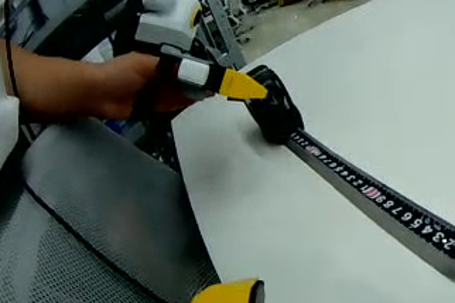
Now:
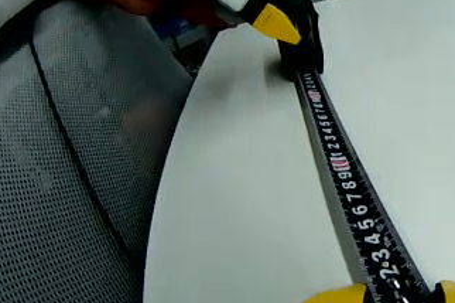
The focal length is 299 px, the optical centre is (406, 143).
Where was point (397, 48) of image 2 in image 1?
[352, 85]
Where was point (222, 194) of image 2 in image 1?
[286, 254]
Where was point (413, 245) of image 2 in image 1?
[449, 222]
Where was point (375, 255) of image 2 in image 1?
[433, 237]
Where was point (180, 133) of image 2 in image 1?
[205, 224]
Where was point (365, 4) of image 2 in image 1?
[297, 52]
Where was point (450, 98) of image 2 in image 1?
[417, 113]
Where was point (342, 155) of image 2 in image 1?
[369, 186]
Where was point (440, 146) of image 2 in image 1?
[430, 152]
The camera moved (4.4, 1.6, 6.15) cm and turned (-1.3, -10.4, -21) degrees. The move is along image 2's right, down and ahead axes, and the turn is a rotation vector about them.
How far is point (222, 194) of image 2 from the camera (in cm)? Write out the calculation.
Same point in image 1: (286, 254)
Lens distortion: too large to triangulate
Estimated depth: about 17.6 cm
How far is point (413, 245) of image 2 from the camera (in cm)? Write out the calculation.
Same point in image 1: (449, 222)
Lens distortion: small
With the camera's turn undone = (449, 222) rotated by (1.3, 10.4, 21) degrees = (473, 238)
Shift in x = 473 - 413 = 60 px
Pixels from centre = 473 - 406 = 67 px
Depth = (focal length * move right - pixels from centre * move ahead) / shift = (299 * 4.4 - 67 * 6.15) / 60 = (1315.6 - 412.05) / 60 = 903.55 / 60 = 15.1 cm
